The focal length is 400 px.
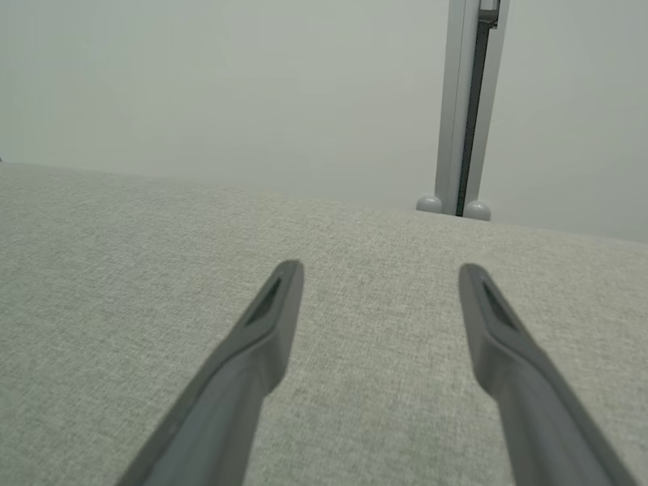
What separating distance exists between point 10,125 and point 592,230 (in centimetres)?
111.1

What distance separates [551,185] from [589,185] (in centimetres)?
4.8

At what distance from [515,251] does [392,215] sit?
0.319 feet

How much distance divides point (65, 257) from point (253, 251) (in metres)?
0.113

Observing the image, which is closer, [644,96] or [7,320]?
[7,320]

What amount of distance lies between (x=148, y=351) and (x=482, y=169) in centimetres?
48.9

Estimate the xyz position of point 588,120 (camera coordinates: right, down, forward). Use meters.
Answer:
(0.328, -0.154, 0.451)

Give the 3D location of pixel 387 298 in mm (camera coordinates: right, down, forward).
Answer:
(33, 29, 203)

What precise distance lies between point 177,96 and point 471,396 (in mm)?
681

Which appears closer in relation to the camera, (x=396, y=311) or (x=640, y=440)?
(x=640, y=440)

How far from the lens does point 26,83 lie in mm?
814

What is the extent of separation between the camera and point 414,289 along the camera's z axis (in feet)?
0.686

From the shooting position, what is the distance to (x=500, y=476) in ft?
0.391

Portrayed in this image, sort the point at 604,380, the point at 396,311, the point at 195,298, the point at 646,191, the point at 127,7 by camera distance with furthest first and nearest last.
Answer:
the point at 127,7 → the point at 646,191 → the point at 195,298 → the point at 396,311 → the point at 604,380

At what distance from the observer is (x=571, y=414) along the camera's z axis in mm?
60

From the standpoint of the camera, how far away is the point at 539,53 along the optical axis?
44.1cm

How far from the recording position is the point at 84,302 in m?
0.220

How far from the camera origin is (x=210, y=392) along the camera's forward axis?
0.233 ft

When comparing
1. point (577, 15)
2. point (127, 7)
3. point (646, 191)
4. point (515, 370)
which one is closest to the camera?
point (515, 370)

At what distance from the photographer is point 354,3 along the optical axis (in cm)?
50.1

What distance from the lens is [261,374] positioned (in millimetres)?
81

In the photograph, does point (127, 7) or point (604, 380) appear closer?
point (604, 380)

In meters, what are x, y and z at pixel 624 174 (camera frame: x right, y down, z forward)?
(0.387, -0.090, 0.461)
